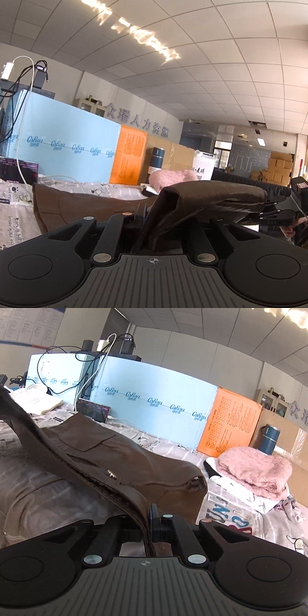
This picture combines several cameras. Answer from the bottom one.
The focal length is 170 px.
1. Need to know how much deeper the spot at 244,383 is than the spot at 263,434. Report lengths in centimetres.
292.9 centimeters
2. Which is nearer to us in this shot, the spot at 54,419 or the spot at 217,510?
the spot at 217,510
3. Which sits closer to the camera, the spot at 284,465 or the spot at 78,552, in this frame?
the spot at 78,552
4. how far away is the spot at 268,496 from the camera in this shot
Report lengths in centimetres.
35.3 centimeters
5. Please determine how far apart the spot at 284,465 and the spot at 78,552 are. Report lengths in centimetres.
46.9 centimeters
